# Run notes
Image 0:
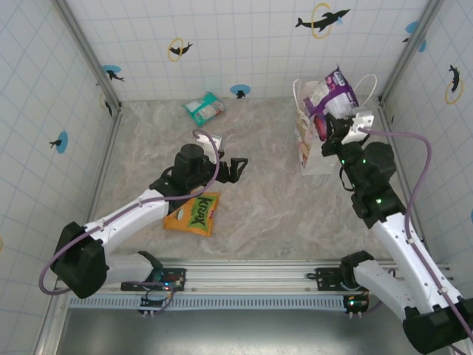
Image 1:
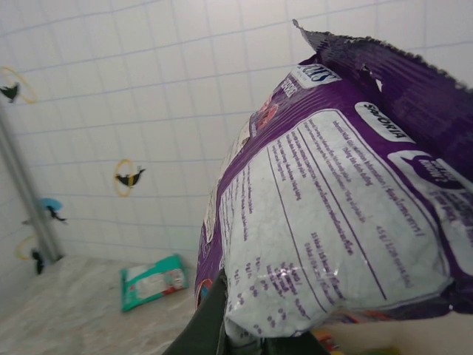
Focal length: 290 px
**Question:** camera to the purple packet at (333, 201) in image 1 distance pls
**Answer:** 6.7 cm

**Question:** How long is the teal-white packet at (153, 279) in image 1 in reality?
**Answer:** 14.5 cm

